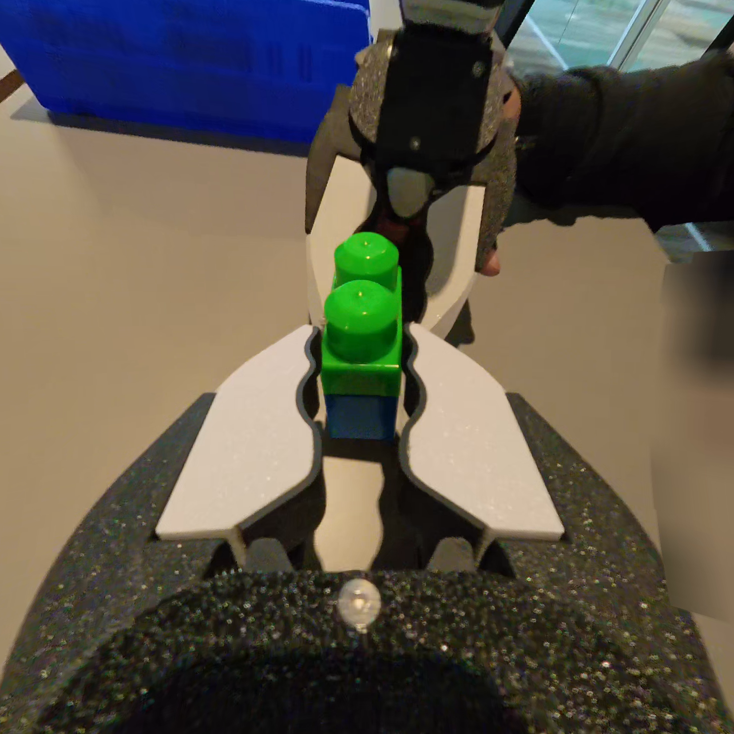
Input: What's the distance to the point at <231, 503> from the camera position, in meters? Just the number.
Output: 0.067
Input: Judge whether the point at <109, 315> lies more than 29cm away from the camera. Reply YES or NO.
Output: NO
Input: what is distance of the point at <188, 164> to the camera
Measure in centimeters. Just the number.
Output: 29.2
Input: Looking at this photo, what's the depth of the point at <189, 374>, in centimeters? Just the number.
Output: 19.5
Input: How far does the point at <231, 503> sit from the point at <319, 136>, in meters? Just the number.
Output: 0.176
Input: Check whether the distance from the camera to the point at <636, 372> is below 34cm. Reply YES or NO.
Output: YES
